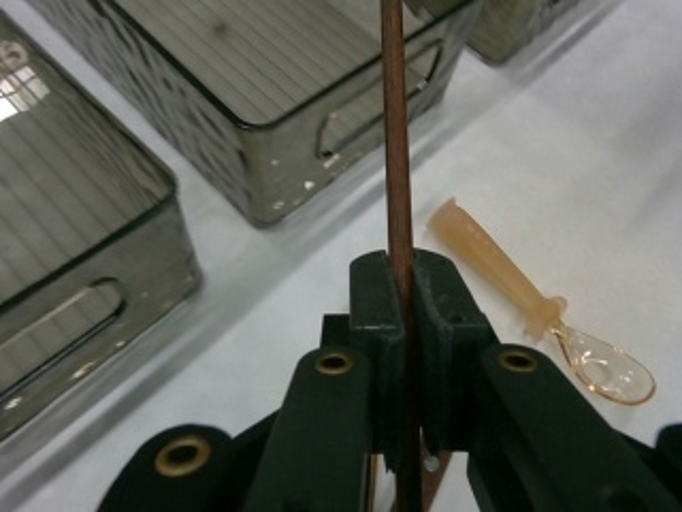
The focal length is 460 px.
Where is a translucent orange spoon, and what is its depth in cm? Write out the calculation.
Pixel: (612, 374)
Edge pixels: (433, 217), (642, 400)
Span in the image = √((642 − 433)² + (400 − 217)²) = 278 px
Real span ≈ 13.3 cm
Depth = focal length × real span / span in the image = 460 × 13.3 / 278 = 22.0 cm
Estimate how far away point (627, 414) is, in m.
0.22
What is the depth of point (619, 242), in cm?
26.0
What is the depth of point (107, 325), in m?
0.17
